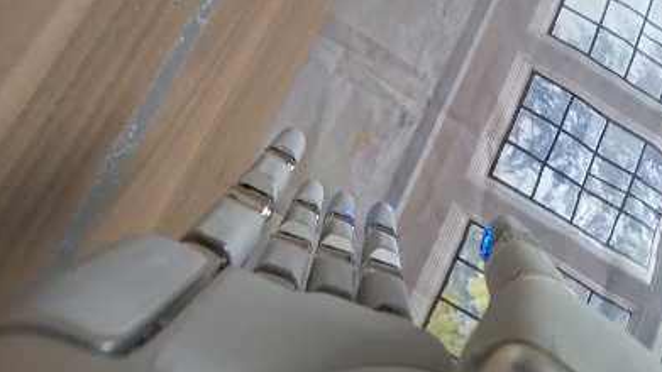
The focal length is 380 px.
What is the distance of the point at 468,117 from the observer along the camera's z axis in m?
0.525

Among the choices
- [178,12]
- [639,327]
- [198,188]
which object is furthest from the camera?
[639,327]

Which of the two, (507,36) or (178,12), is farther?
(507,36)

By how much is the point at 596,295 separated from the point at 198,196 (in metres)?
0.532

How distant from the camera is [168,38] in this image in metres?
0.229

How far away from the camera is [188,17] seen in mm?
240

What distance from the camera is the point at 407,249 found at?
490 millimetres

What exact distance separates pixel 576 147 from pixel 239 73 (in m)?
0.475

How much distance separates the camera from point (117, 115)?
216 millimetres

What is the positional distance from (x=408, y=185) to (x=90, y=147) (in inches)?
14.86

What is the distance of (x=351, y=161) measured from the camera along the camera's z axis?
0.513 meters

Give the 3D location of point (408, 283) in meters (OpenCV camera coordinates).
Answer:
(0.104, 0.119, 0.481)

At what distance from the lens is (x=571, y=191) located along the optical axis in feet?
1.677

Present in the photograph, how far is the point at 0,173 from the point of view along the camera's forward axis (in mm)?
165

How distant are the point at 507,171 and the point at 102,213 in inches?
18.61

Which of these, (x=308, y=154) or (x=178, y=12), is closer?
(x=178, y=12)

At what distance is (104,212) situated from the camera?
0.243m

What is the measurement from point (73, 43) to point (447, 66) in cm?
47.2

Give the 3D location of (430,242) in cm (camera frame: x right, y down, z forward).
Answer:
(13.7, 7.1, 49.3)

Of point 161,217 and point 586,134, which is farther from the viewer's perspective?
point 586,134

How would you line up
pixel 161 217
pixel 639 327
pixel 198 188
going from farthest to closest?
pixel 639 327 → pixel 198 188 → pixel 161 217

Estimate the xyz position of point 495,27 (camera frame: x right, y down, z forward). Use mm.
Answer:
(247, -217, 550)

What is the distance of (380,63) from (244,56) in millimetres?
254
